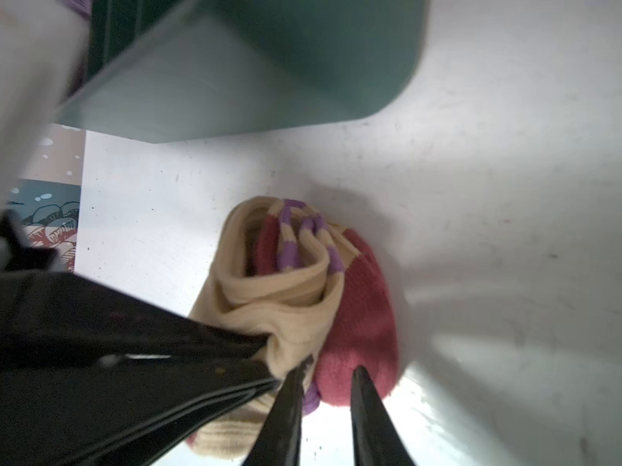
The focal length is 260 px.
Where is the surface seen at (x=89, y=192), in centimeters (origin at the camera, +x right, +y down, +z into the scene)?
(-40.0, -6.9, 49.9)

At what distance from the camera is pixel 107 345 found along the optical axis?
0.252ft

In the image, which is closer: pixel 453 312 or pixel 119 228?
pixel 453 312

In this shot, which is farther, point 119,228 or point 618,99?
point 119,228

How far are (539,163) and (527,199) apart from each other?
0.42 inches

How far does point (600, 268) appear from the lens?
0.221 feet

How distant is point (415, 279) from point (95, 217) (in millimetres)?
542

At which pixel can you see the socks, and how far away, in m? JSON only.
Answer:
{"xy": [290, 290], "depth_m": 0.088}

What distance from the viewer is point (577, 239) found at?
70 millimetres

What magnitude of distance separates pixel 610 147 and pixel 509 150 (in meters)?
0.023

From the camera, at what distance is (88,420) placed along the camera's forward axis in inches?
2.52

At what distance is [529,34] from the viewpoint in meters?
0.076

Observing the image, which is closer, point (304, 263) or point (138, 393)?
point (138, 393)

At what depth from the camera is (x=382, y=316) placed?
0.330ft

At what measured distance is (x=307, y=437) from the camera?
14.1 centimetres

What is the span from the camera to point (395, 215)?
0.106 metres

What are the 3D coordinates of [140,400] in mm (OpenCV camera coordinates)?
(-45, 41, 72)

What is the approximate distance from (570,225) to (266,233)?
0.100m
